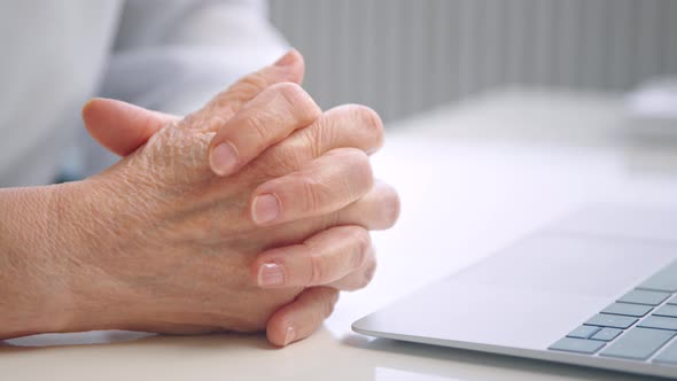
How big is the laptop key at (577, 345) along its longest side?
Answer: 1.7 centimetres
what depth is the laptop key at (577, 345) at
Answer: 44.2 centimetres
